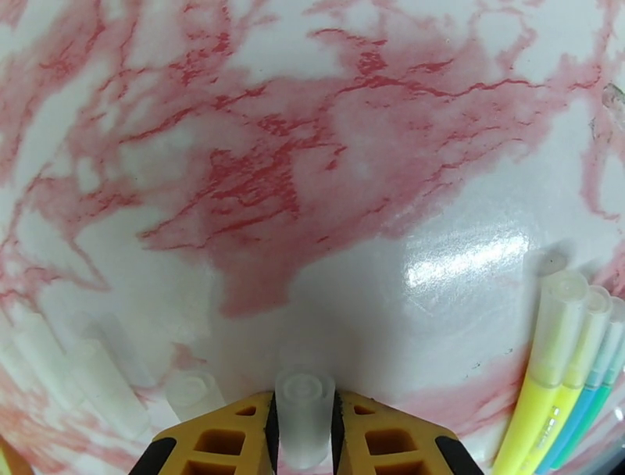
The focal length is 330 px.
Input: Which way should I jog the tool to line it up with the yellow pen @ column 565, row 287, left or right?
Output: Right, I think.
